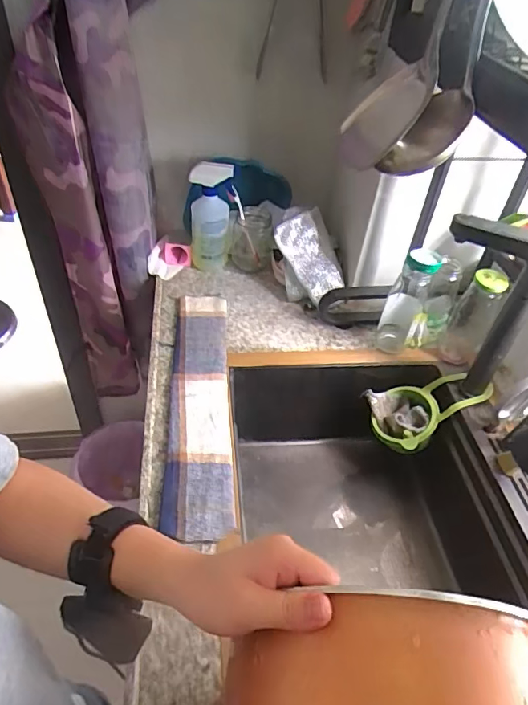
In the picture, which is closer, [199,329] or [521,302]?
[521,302]

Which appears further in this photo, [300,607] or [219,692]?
[219,692]

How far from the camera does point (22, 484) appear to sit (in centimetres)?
37.0

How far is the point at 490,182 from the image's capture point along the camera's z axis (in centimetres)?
76.1

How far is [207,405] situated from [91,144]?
47.8 cm

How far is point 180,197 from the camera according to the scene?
1034 millimetres

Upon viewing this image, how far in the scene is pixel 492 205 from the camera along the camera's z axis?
2.675 feet

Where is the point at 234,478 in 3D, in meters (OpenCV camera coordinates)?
(-0.038, 0.166, 0.623)

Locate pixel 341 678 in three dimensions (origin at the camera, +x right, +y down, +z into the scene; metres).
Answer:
(0.042, 0.177, 0.259)

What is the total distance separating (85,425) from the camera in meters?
1.380

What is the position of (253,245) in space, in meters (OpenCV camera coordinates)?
(-0.020, -0.216, 0.959)

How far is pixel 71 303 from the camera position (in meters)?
1.012

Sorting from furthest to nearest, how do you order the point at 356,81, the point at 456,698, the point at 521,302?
the point at 356,81
the point at 521,302
the point at 456,698

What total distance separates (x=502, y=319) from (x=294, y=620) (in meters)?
0.563

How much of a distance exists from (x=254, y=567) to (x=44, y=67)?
0.772 meters

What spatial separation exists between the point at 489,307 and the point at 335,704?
63.9cm

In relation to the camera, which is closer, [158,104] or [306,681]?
[306,681]

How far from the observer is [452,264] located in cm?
74.5

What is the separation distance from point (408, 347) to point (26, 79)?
29.35 inches

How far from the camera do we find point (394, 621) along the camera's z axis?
265 millimetres

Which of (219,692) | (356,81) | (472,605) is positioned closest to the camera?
(472,605)

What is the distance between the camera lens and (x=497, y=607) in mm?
275

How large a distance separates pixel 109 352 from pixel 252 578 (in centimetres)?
79.9
